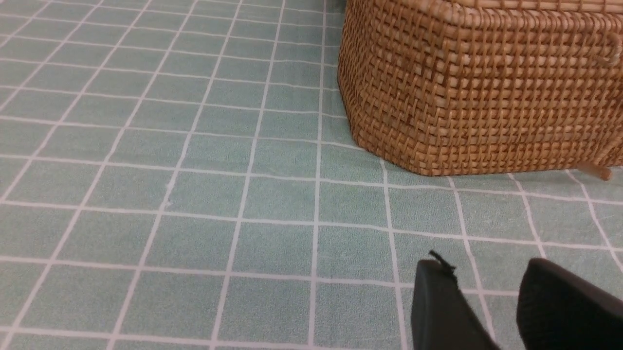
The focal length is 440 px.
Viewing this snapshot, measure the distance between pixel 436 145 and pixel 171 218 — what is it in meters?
0.18

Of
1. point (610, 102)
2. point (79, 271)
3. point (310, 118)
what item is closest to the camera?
point (79, 271)

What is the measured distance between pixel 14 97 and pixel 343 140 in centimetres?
25.4

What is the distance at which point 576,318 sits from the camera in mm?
95

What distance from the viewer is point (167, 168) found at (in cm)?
30.1

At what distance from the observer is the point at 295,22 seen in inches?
18.15

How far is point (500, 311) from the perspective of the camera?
24.6cm

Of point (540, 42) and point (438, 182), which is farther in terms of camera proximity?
point (438, 182)

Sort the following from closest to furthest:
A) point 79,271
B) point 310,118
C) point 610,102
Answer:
point 79,271 < point 610,102 < point 310,118

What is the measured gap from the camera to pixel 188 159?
30.9 cm

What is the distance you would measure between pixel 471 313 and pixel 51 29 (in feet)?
1.49

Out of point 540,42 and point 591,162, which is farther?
point 591,162

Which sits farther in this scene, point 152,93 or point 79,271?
point 152,93

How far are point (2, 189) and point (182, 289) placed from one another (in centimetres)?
13.9

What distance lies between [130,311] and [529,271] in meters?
0.20

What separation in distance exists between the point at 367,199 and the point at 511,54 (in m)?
0.12

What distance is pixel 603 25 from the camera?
0.25 m

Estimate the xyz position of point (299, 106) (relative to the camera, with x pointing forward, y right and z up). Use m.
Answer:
(0.363, -0.012, 0.062)

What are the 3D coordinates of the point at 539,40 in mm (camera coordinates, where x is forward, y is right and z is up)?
(254, 130, 81)

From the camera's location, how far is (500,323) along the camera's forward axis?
0.24 meters

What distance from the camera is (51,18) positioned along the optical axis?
0.42 meters

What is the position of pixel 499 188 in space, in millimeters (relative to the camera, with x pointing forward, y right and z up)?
(316, 133, -6)

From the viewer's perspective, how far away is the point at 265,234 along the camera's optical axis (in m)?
0.27
